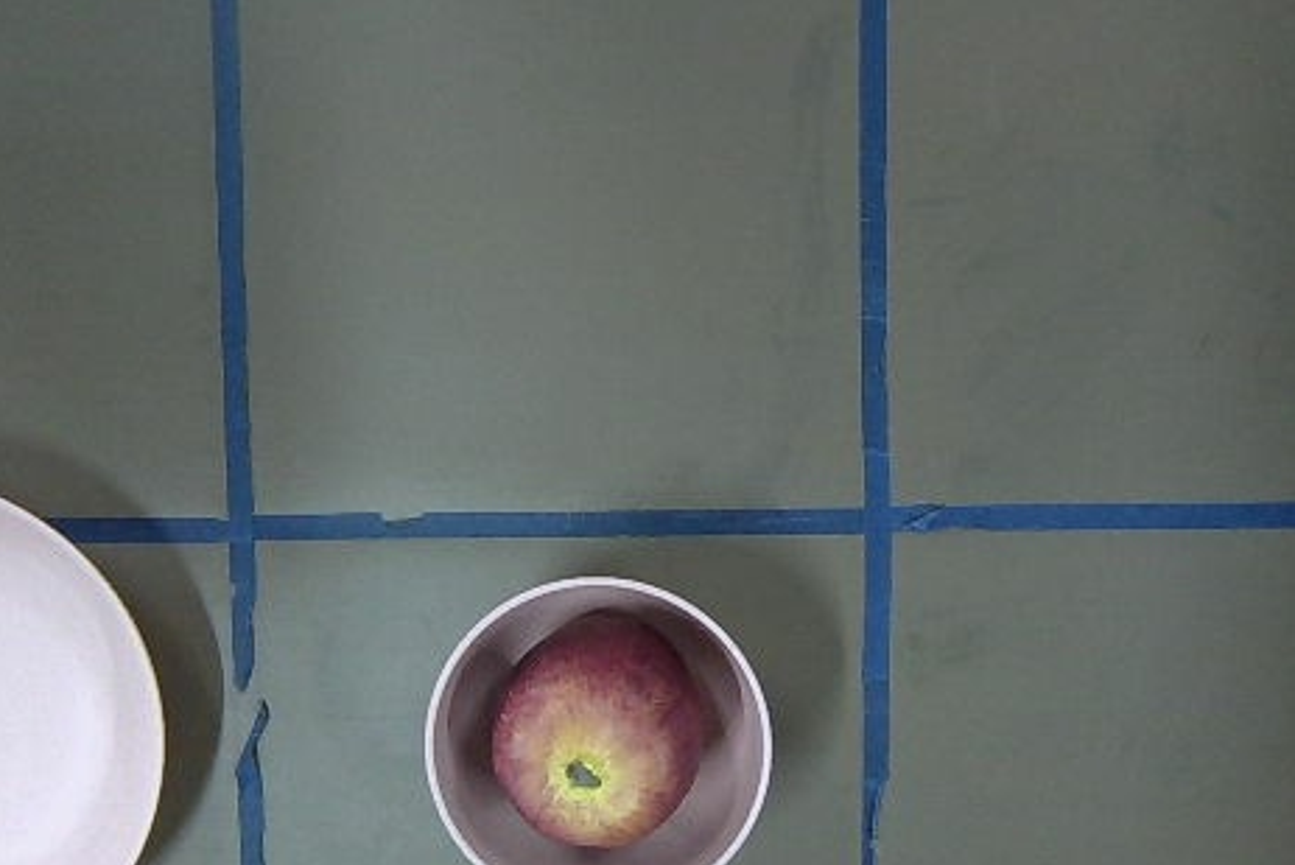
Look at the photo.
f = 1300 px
3D dist the apple @ (597, 746) to the plate @ (6, 734) (centimetres): 24
the apple breadth (centimetres): 7
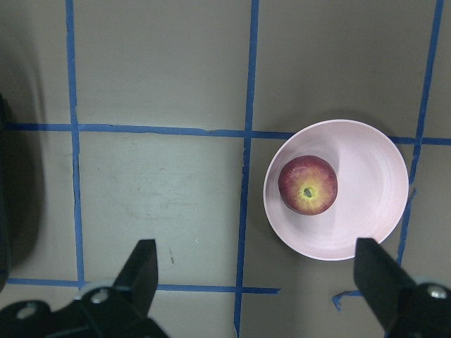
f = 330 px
3D dist the apple @ (307, 179) to the bowl @ (367, 162) (centimetres): 12
